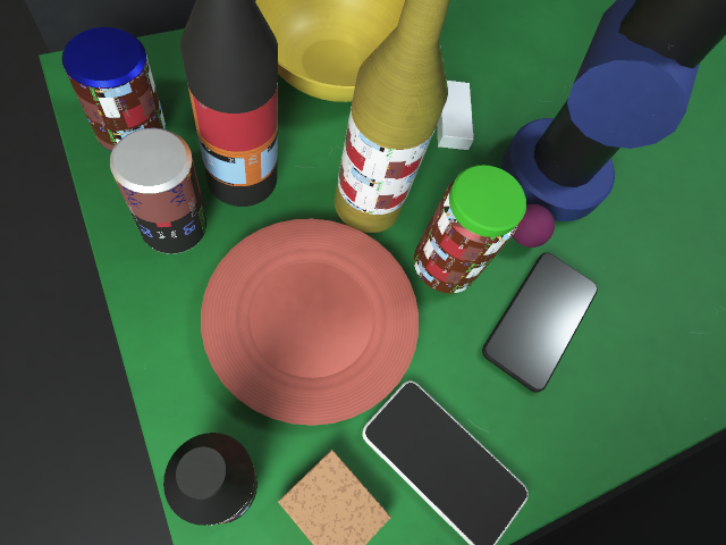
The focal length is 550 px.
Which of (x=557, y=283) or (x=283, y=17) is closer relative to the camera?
(x=557, y=283)

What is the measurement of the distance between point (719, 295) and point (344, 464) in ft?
1.561

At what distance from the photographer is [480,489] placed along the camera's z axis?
0.501 metres

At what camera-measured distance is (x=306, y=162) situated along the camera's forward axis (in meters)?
0.627

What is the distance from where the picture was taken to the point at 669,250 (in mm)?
652

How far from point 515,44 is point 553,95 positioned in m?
0.094

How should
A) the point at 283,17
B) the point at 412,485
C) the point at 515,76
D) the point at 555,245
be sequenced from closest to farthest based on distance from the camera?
the point at 412,485 → the point at 555,245 → the point at 283,17 → the point at 515,76

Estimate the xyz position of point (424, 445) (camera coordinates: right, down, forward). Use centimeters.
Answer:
(5.7, 16.0, 51.0)

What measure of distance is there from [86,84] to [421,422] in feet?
1.431

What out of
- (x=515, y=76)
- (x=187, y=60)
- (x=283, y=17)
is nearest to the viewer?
(x=187, y=60)

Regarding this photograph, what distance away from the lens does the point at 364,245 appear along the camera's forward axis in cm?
58.0

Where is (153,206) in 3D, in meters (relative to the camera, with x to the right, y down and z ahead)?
(-0.178, -0.057, 0.470)

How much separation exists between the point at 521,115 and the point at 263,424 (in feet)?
1.609

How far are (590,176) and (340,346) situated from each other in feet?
1.099

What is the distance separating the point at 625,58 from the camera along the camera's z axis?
0.454m

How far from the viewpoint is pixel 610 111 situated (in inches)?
19.61

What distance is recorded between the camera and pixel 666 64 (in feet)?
1.471

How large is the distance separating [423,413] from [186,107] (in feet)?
1.411

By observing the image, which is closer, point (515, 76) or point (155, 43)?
point (155, 43)

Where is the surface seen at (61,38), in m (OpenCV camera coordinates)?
(-0.455, -0.354, 0.833)

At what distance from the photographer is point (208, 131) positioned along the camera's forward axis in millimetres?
487

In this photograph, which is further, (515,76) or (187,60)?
(515,76)

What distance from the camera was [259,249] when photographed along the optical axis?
22.13 inches
